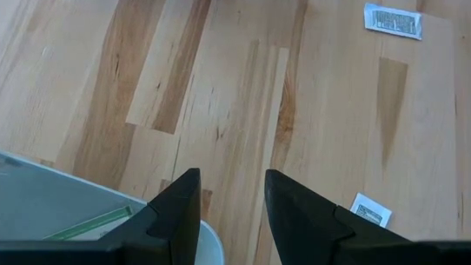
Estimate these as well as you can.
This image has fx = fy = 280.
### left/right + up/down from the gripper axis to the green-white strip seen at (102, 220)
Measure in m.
left 0.097 m / down 0.082 m

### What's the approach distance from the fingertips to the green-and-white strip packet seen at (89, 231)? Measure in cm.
around 8.3 cm

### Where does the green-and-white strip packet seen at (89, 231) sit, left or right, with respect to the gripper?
left

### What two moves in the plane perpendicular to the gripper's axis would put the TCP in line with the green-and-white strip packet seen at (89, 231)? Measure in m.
left 0.106 m / down 0.090 m

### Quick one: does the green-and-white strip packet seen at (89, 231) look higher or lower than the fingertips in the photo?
lower

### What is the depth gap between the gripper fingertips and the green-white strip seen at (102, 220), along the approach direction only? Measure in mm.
around 88 mm

